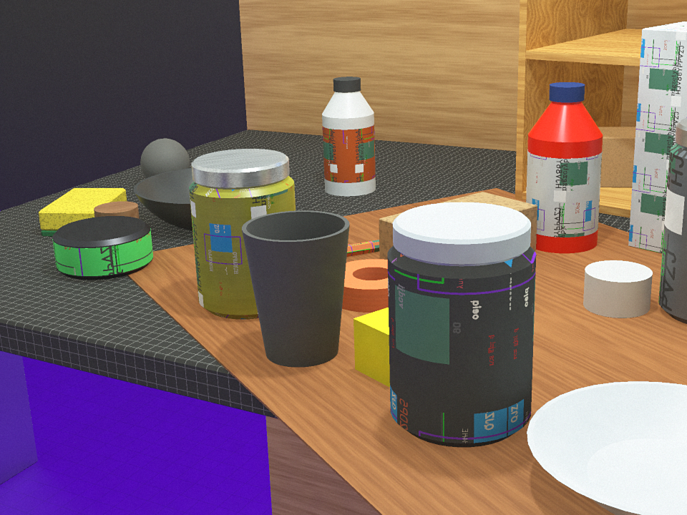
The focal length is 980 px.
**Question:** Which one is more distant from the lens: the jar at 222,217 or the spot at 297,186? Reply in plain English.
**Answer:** The spot at 297,186 lies farther out.

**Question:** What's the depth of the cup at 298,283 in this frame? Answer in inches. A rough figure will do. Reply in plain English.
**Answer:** Looks like 25 in.

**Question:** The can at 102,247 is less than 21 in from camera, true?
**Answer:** No

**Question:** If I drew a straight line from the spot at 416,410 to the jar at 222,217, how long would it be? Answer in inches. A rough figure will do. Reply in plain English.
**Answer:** roughly 9 in

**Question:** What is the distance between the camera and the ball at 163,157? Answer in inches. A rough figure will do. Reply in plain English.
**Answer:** 44 in.

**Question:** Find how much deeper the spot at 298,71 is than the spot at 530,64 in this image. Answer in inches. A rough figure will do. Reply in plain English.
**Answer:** Roughly 16 in.

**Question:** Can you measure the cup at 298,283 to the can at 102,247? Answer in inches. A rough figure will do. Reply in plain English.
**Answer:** It comes to 10 in.

